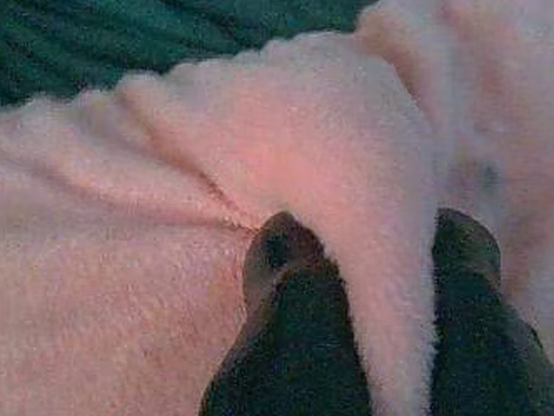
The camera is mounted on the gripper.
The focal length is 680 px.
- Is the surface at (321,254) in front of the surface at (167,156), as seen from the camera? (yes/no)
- Yes
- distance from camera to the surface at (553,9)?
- 12.6 cm
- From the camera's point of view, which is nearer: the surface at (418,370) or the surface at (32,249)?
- The surface at (418,370)
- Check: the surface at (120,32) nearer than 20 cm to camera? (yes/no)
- No
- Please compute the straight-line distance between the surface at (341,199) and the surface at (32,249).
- 5.8 cm
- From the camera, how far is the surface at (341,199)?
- 7.9 cm
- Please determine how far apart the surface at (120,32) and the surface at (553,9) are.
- 43.2 cm
